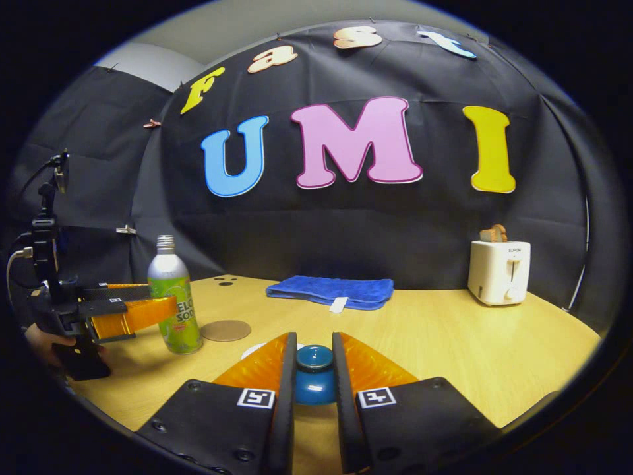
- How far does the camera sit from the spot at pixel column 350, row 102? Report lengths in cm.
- The spot at pixel column 350, row 102 appears at a camera distance of 55.6 cm.
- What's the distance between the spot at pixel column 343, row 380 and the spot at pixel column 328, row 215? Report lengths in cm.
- The actual distance between the spot at pixel column 343, row 380 and the spot at pixel column 328, row 215 is close to 61.5 cm.
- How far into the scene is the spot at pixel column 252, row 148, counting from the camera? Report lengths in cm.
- The spot at pixel column 252, row 148 lies at roughly 72.3 cm from the camera.
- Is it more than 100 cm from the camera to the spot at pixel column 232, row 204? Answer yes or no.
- No
